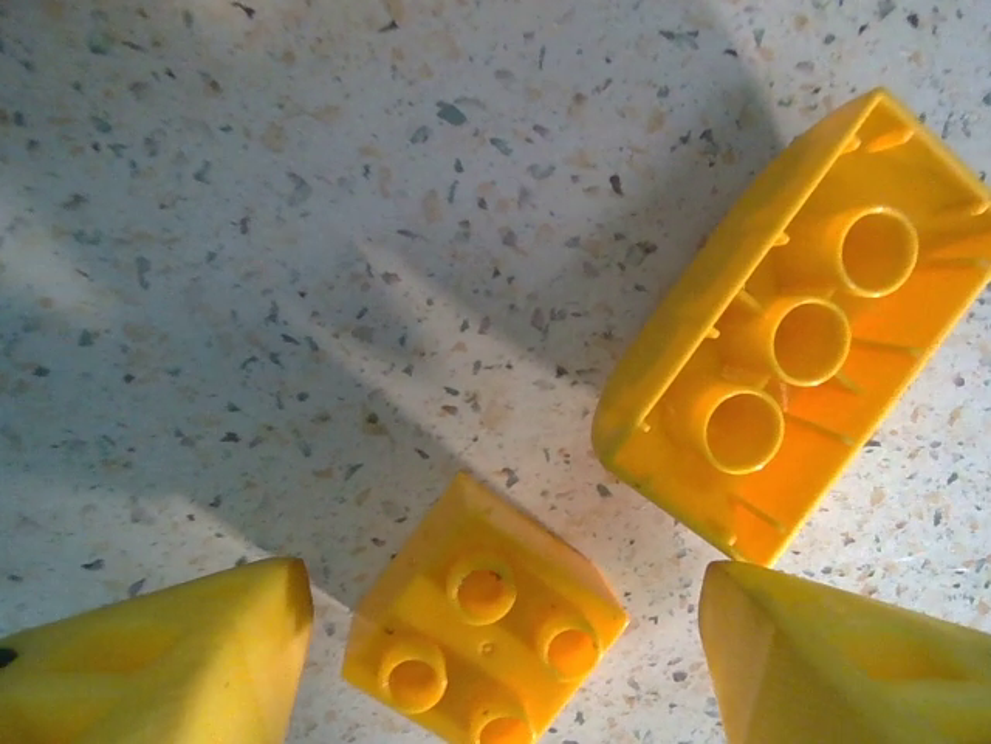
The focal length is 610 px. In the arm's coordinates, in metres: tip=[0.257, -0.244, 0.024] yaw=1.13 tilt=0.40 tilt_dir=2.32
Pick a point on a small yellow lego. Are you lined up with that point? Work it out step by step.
Small yellow lego: at (483, 622)
Where the gripper would land: (503, 592)
Offset right in the picture ≈ -0.004 m
Offset up in the picture ≈ -0.001 m
Picture right, in the arm's axes = (cos(yaw), sin(yaw)) = (cos(1.13), sin(1.13)) = (0.427, 0.904)
Picture up, in the arm's axes = (-sin(yaw), cos(yaw)) = (-0.904, 0.427)
Move = offset right × picture right + offset up × picture up = -0.004 × (0.427, 0.904) + (-0.001) × (-0.904, 0.427) = (-0.001, -0.004) m
Target = tip + move = (0.257, -0.244) + (-0.001, -0.004) = (0.256, -0.248) m
Distance to move = √((-0.001)² + (-0.004)²) = 0.004 m
Lined up (within 0.02 m)? 0.004 < 0.02, so yes
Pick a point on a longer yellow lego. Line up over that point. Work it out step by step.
Longer yellow lego: at (798, 409)
Where the gripper would land: (503, 592)
Offset right in the picture ≈ 0.045 m
Offset up in the picture ≈ 0.029 m
Picture right, in the arm's axes = (cos(yaw), sin(yaw)) = (cos(1.13), sin(1.13)) = (0.427, 0.904)
Picture up, in the arm's axes = (-sin(yaw), cos(yaw)) = (-0.904, 0.427)
Move = offset right × picture right + offset up × picture up = 0.045 × (0.427, 0.904) + 0.029 × (-0.904, 0.427) = (-0.007, 0.053) m
Target = tip + move = (0.257, -0.244) + (-0.007, 0.053) = (0.250, -0.191) m
Distance to move = √((-0.007)² + 0.053²) = 0.053 m
Lined up already (within 0.02 m)? 0.053 ≥ 0.02, so no
